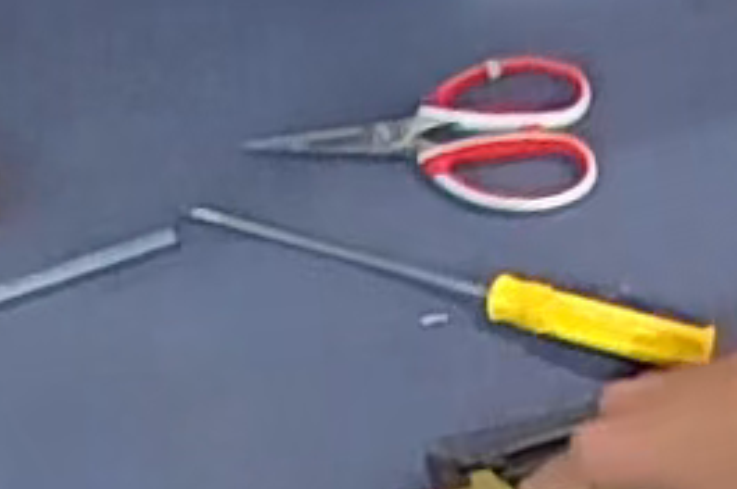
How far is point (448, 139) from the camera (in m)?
0.89
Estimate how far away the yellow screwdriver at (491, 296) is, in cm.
82.0
